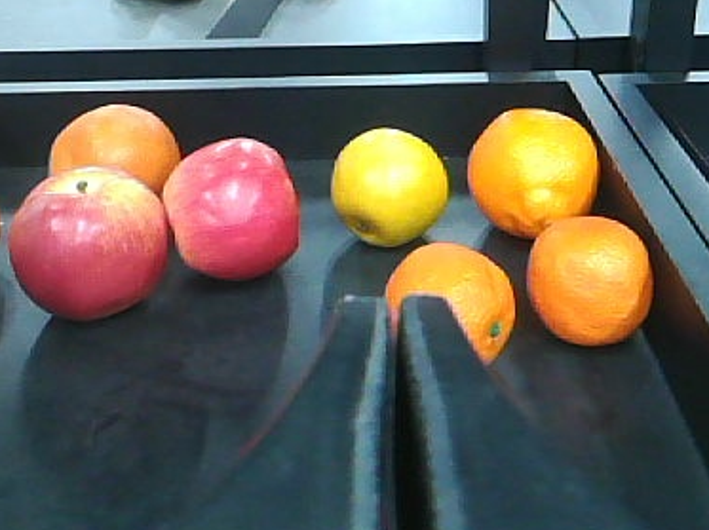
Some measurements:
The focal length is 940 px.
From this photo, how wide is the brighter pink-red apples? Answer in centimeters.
9.3
